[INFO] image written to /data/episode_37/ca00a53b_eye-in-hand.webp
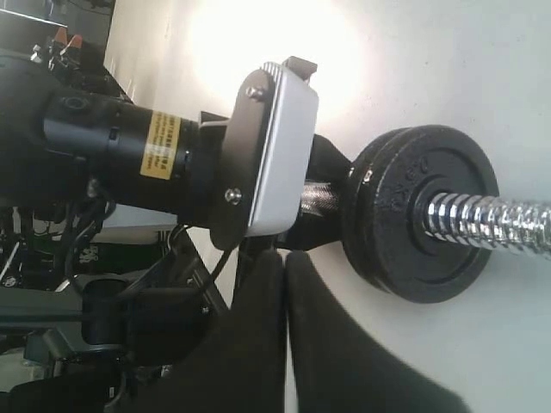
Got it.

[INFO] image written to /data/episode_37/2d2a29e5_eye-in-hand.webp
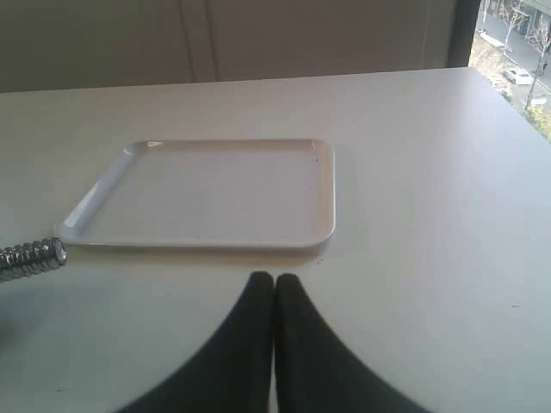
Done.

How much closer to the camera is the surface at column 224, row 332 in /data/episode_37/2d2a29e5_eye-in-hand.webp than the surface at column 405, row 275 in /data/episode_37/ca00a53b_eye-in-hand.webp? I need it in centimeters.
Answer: 11.0 cm
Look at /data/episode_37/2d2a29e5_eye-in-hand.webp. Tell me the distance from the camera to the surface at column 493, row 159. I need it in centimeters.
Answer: 46.5 cm
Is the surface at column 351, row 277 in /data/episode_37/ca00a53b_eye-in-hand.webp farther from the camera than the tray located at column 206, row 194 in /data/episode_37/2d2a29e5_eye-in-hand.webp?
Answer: no
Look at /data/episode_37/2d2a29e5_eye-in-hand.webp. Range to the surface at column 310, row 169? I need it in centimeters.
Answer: 48.1 cm
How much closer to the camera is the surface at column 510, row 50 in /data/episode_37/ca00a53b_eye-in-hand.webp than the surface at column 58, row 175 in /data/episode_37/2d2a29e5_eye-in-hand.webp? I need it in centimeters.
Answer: 26.4 cm
